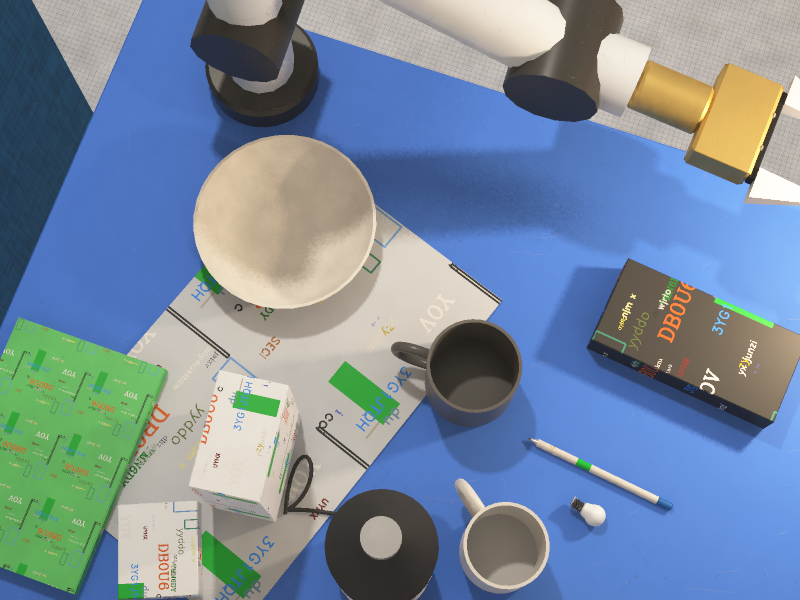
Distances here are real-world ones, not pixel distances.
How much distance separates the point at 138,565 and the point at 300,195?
0.39m

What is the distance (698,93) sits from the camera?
117.4 cm

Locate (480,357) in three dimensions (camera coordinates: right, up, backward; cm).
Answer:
(7.8, -5.6, -130.3)

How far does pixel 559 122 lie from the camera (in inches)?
54.09

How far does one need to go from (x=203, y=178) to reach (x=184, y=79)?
11.1 cm

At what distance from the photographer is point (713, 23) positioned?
7.950 ft

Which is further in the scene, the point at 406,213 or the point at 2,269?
the point at 2,269

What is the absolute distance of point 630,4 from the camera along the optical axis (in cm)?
243.2

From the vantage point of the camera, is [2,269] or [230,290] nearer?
[230,290]

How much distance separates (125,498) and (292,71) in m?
0.45

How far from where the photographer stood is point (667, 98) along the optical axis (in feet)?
3.86

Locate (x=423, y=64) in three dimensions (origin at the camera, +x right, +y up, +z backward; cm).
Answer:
(4.2, 42.1, -239.9)

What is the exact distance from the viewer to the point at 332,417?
1.29 m

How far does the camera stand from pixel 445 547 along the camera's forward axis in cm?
126.2

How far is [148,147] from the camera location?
1364mm

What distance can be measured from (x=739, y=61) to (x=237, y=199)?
4.452 feet

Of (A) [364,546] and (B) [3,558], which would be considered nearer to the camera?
(A) [364,546]
